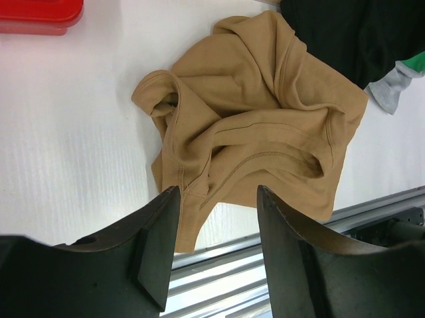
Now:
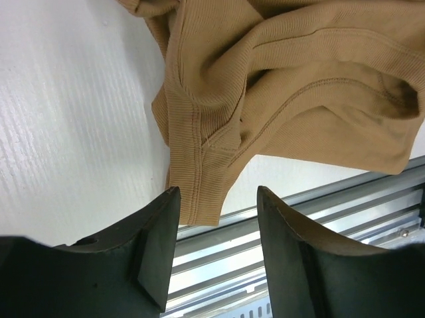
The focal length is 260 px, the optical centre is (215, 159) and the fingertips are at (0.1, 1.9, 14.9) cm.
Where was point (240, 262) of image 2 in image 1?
[213, 291]
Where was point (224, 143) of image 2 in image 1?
[198, 189]
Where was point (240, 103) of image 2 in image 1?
[208, 164]
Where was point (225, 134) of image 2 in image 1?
[198, 183]
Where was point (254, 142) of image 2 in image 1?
[217, 191]
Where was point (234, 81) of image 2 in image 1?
[204, 151]
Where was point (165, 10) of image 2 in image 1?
[165, 113]
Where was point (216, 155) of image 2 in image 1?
[192, 197]
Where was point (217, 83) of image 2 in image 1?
[194, 153]
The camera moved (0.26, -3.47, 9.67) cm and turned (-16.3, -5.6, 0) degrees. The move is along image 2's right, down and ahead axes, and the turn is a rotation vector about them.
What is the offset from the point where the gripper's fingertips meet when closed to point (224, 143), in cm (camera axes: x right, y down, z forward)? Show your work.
Same point in image 1: (198, 189)
Lens distortion: small
Corrected for the turn = (198, 189) rotated by (16.3, 5.6, 0) degrees = (224, 114)
Disparity in y = 114 − 143 = -29 px
Pixels from centre = 114 − 159 = -45 px
Depth = (focal length × move down − pixels from centre × move ahead) ÷ disparity = (260 × (-3.47) − (-45) × 9.67) ÷ (-29) = (-902.2 − (-435.15)) ÷ (-29) = -467.05 ÷ (-29) = 16.1 cm
Right of the camera = (x − centre x) × depth ÷ focal length = (224 − 215) × 16.1 ÷ 260 = 0.6 cm
Down from the camera = (y − centre y) × depth ÷ focal length = (143 − 159) × 16.1 ÷ 260 = -1.0 cm
From the fingertips = (right, down, depth) − fingertips = (0.6, -1.0, 16.1) − (0.1, 1.9, 14.9) = (0.5, -2.9, 1.2) cm
Is that point where the fingertips would close? no
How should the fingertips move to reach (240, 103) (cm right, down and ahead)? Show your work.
Same point in image 1: (208, 164)
Lens distortion: small, but the parallax is too slight for a reliable depth
Estimated depth ≈ 15.8 cm
Right of the camera = (x − centre x) × depth ÷ focal length = (240 − 215) × 15.8 ÷ 260 = 1.5 cm
Down from the camera = (y − centre y) × depth ÷ focal length = (103 − 159) × 15.8 ÷ 260 = -3.4 cm
From the fingertips = (right, down, depth) − fingertips = (1.5, -3.4, 15.8) − (0.1, 1.9, 14.9) = (1.4, -5.3, 0.9) cm
Is that point where the fingertips would close? no
